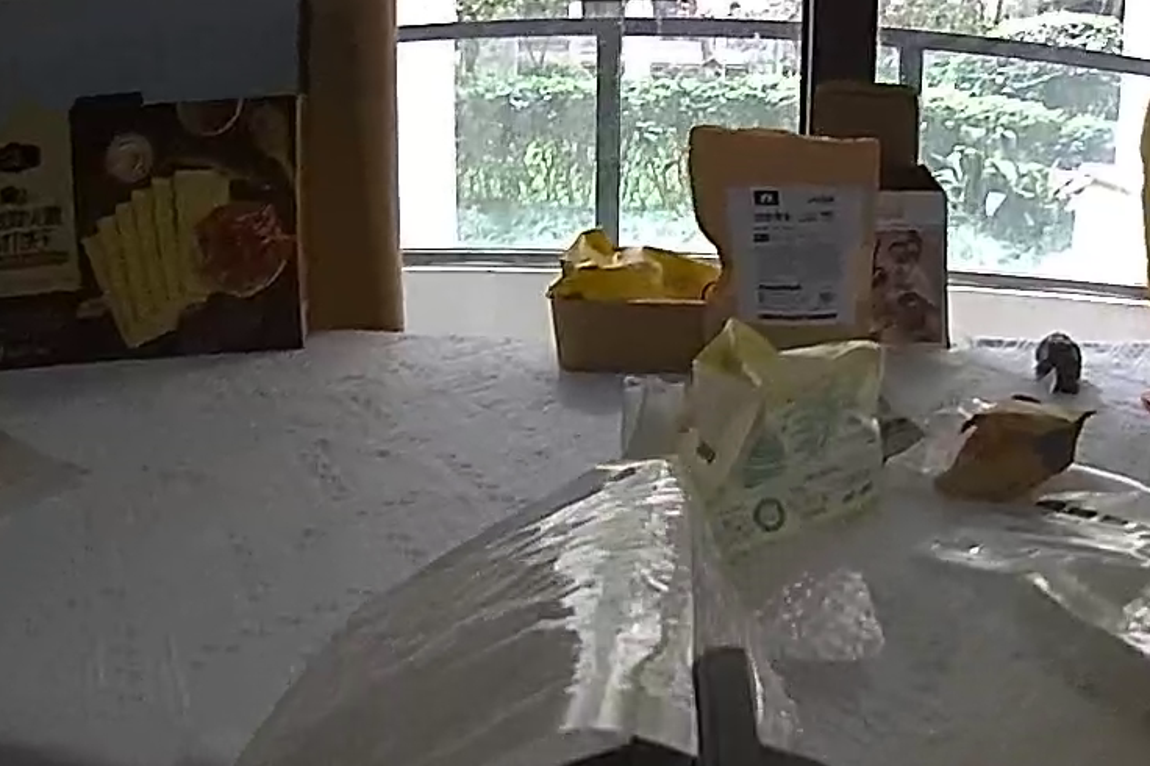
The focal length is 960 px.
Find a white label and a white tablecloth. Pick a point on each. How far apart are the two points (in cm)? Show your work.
White label: pixel (785, 235), depth ≈ 65.5 cm
White tablecloth: pixel (222, 516), depth ≈ 45.5 cm
Difference across the image ≈ 35.7 cm
Depth difference = 65.5 - 45.5 = 20.0 cm
Distance = √(difference across the image² + depth difference²) = √(35.7² + 20.0²) = 40.9 cm
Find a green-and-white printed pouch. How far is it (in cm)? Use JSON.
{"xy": [792, 438], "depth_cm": 43.0}
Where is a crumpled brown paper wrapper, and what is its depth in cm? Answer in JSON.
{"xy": [1011, 446], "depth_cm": 47.2}
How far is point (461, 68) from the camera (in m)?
2.40
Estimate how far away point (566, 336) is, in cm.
72.7
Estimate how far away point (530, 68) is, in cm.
238.6
